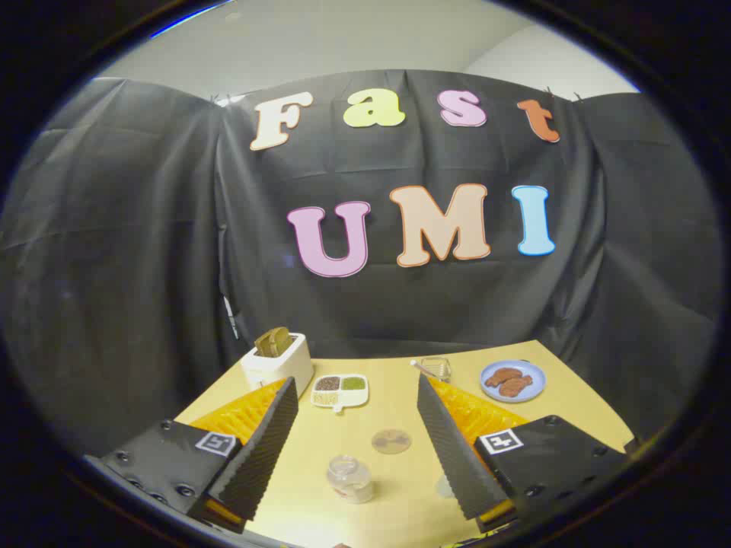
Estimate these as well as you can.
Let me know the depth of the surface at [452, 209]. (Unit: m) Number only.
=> 0.818
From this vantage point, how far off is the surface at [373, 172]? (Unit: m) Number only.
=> 0.814
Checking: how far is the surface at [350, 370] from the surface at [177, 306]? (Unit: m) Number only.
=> 0.668
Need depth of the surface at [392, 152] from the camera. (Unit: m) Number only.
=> 0.793
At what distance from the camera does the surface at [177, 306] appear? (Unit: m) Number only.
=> 0.708
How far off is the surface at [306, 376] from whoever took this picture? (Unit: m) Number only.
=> 0.642
